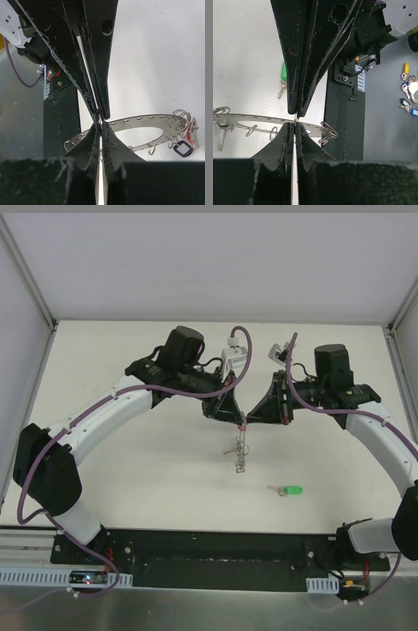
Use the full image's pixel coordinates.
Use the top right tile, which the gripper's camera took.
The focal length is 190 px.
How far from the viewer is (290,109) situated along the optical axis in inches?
5.42

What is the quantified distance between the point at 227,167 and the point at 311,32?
8.8 centimetres

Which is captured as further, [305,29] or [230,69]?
[230,69]

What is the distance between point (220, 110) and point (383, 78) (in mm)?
483

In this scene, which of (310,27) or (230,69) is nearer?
(310,27)

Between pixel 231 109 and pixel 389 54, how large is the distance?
534 mm

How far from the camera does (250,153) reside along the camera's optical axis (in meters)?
0.331

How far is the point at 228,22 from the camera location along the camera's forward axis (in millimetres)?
347

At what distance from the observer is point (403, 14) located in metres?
0.376

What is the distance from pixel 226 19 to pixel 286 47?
311mm

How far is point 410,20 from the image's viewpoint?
374mm

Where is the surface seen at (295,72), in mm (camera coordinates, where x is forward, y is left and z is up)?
(118, 13, 19)

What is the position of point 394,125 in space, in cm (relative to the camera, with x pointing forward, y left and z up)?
(58.9, -23.9, -7.0)

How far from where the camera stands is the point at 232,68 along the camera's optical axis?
0.338m

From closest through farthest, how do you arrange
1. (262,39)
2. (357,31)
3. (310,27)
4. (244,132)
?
(310,27) → (244,132) → (262,39) → (357,31)

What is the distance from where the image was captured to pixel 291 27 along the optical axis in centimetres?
10.2

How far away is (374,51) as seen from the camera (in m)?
0.455

